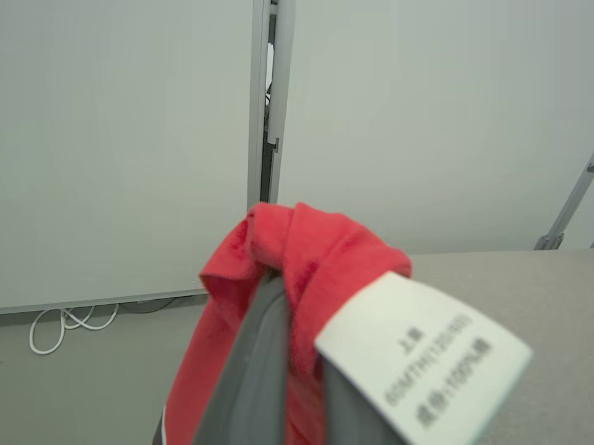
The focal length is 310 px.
Query: Judging from the image, how far is the surface at x=0, y=386 from the surface at x=193, y=149? Reply in plain English.
Result: Close to 65.4 centimetres.
Query: Check: the surface at x=244, y=202 nearer than 30 centimetres to camera? Answer yes or no.
Result: no
Query: Distance of the surface at x=424, y=22 from the lens? Reply in plain English.
Result: 59.7 centimetres, roughly.
Query: How far back from the lens is the surface at x=54, y=390? Reply in plain English.
Result: 63.9 centimetres from the camera.
Query: Find the real distance, not the image one, between the surface at x=304, y=171 and the surface at x=137, y=154. Reply in plain English.
Result: Approximately 35.7 centimetres.
